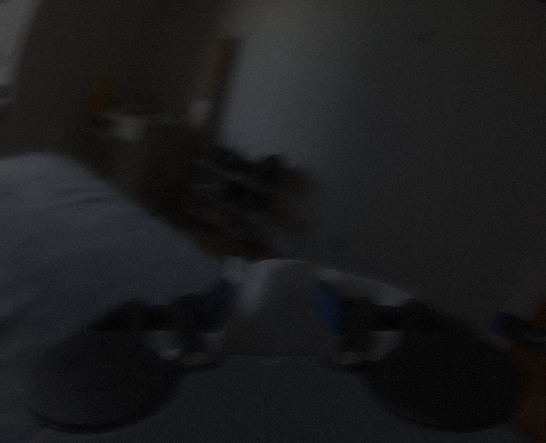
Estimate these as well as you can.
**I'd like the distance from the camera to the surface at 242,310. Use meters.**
around 0.13 m

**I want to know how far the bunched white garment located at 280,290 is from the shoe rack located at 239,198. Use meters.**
around 1.35 m

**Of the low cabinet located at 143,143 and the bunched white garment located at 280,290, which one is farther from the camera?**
the low cabinet

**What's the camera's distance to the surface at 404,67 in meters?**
around 0.98 m

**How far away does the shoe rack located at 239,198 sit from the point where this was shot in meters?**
around 1.46 m

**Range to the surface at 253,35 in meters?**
around 1.25 m

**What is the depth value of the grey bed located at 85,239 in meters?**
around 0.40 m

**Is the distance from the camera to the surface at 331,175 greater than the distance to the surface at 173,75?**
nope

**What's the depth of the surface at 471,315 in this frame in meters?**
around 1.19 m

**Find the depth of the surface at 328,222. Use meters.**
around 1.43 m

